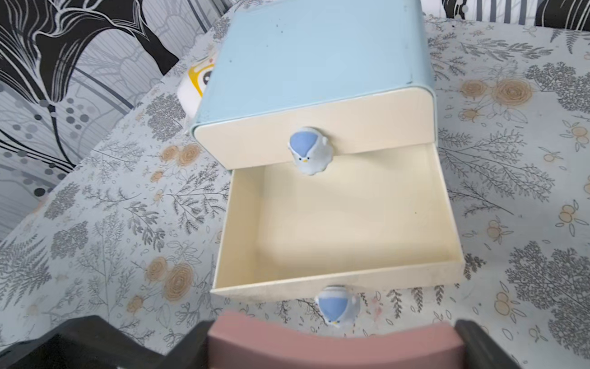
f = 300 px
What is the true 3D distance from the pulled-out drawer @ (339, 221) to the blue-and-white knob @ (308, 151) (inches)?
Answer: about 3 in
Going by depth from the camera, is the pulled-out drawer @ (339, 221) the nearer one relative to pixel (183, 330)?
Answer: yes
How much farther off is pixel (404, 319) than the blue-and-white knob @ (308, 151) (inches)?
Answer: about 2 in
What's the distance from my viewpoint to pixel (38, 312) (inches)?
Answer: about 18 in
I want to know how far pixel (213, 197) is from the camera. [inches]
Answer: about 17 in
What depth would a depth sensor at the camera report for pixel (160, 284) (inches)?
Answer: about 15 in
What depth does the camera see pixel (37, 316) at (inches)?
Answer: about 17 in
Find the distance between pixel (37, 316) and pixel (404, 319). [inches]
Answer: about 18 in
